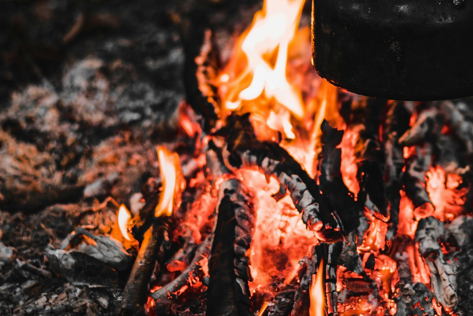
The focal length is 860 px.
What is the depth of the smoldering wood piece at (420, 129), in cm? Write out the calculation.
Opposite edges: (434, 107), (403, 147)
Physical span ~ 20.3 cm
Span in pixels = sqrt((434 - 403)**2 + (147 - 107)**2) = 51 px
Depth = focal length * physical span / span in pixels = 860 * 20.3 / 51 = 342.3 cm
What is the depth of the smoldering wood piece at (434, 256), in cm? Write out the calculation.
Opposite edges: (425, 218), (449, 307)
Physical span ~ 32.1 cm
Span in pixels = sqrt((449 - 425)**2 + (307 - 218)**2) = 92 px
Depth = focal length * physical span / span in pixels = 860 * 32.1 / 92 = 300.1 cm
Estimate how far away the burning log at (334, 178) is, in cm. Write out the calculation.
Opposite edges: (324, 120), (347, 236)
Physical span ~ 42.0 cm
Span in pixels = sqrt((347 - 324)**2 + (236 - 120)**2) = 118 px
Depth = focal length * physical span / span in pixels = 860 * 42.0 / 118 = 306.1 cm
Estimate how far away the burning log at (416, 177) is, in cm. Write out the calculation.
Opposite edges: (416, 146), (414, 208)
Physical span ~ 23.2 cm
Span in pixels = sqrt((416 - 414)**2 + (208 - 146)**2) = 62 px
Depth = focal length * physical span / span in pixels = 860 * 23.2 / 62 = 321.8 cm
